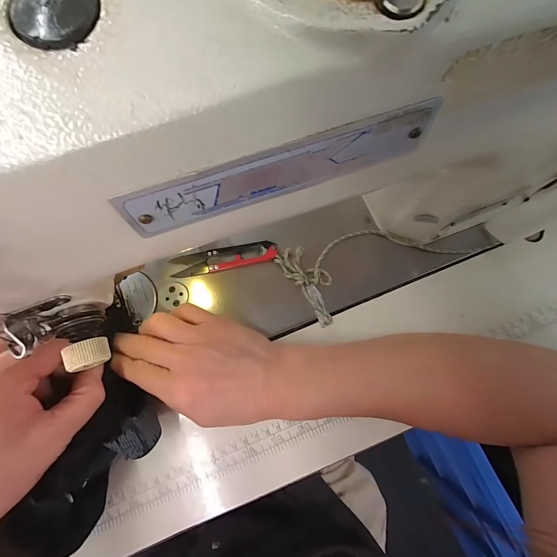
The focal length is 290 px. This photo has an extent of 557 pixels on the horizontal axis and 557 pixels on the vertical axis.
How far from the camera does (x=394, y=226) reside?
0.942 feet

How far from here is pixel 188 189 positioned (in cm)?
8.9

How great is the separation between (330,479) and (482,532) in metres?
0.54

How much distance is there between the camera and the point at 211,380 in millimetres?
213

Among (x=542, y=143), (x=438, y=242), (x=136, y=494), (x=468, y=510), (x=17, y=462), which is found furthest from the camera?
(x=468, y=510)

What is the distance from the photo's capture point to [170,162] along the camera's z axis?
0.08 meters

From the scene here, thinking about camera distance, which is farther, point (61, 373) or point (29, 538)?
point (61, 373)

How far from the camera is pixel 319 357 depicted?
0.766 feet

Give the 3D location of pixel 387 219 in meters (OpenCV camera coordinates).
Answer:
(0.108, -0.059, 0.288)

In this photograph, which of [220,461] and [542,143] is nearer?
[542,143]

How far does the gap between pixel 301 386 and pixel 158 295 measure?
0.531 ft

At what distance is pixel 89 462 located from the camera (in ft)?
0.68

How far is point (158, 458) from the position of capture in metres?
0.25

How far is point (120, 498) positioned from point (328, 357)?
0.696ft

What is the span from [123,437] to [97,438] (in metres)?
0.02

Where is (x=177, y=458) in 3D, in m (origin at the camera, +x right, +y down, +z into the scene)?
(-0.087, 0.156, 0.250)

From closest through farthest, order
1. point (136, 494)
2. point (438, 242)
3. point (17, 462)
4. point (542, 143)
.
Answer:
point (17, 462) → point (542, 143) → point (136, 494) → point (438, 242)

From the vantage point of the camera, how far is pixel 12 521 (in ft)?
0.55

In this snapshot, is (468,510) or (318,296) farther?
(468,510)

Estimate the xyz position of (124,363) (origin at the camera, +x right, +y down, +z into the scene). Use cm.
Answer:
(-12.5, 6.9, 23.4)

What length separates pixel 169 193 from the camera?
0.290 feet

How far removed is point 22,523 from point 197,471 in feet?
0.38

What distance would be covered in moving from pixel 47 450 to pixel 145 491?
0.11 metres
